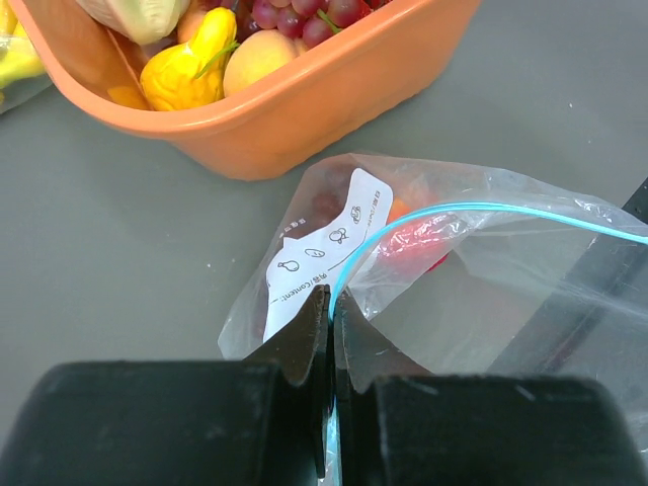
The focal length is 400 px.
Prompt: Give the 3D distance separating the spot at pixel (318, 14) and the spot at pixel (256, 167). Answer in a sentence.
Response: That's roughly 10.4 centimeters.

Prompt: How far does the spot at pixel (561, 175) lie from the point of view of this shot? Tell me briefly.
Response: Depth: 32.7 centimeters.

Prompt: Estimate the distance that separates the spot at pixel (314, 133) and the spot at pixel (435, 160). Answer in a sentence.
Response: The distance is about 12.3 centimeters.

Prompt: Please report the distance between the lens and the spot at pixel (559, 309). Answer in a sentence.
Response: It's roughly 31.6 centimeters from the lens.

